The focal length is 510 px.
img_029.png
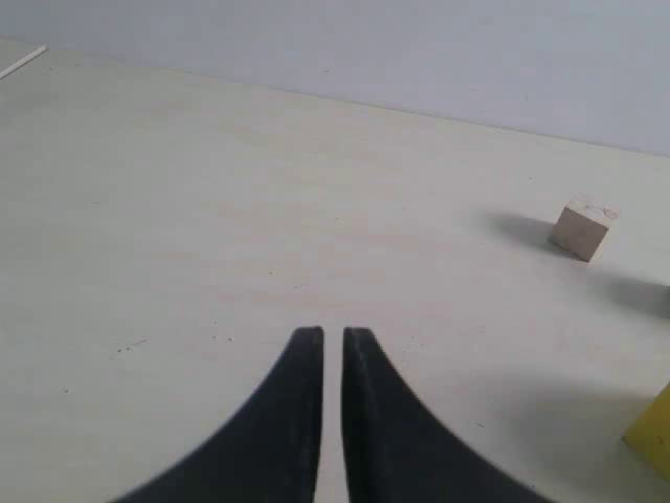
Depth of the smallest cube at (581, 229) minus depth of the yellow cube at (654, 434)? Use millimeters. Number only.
158
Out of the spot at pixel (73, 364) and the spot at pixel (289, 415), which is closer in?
spot at pixel (289, 415)
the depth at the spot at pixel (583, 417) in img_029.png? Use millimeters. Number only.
323
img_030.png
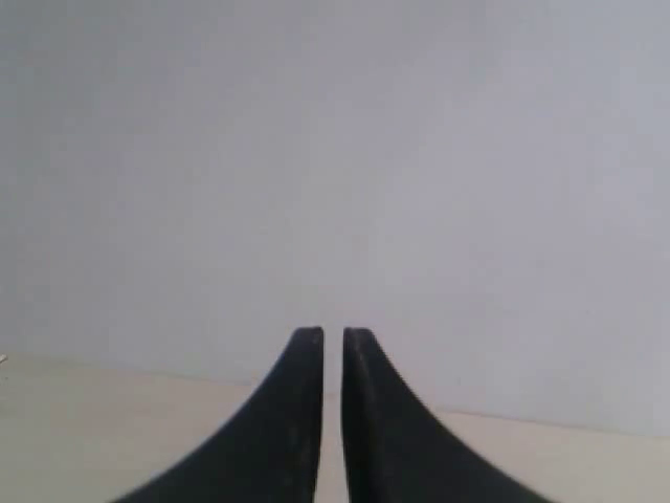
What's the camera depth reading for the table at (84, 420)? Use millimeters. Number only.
570
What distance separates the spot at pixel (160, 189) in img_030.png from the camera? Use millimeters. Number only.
640
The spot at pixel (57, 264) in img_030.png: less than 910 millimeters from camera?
Yes
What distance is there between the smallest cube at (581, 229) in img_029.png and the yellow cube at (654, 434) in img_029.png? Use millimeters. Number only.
199
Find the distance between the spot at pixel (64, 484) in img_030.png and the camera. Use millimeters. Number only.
465
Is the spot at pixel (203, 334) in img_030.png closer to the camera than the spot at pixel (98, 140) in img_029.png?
No
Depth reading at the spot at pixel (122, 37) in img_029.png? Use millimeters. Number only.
650
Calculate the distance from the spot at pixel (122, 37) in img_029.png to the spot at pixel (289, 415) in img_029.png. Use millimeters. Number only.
680
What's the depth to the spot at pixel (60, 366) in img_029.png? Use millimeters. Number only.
299
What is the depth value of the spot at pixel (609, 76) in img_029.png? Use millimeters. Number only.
626
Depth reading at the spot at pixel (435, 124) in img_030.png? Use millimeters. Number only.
616
